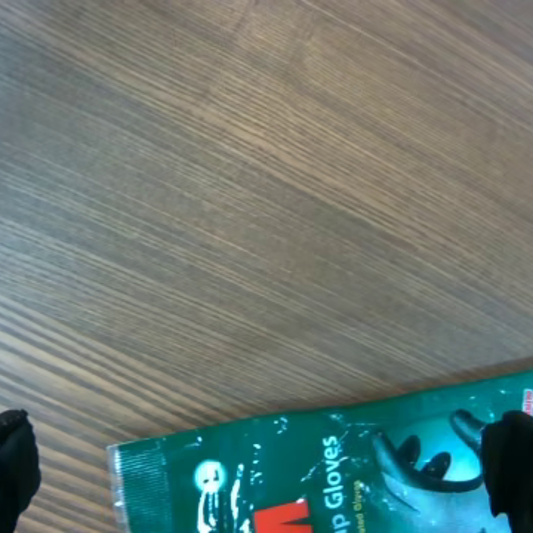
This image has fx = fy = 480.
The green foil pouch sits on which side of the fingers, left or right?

right

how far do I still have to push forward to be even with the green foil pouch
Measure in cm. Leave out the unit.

11.0

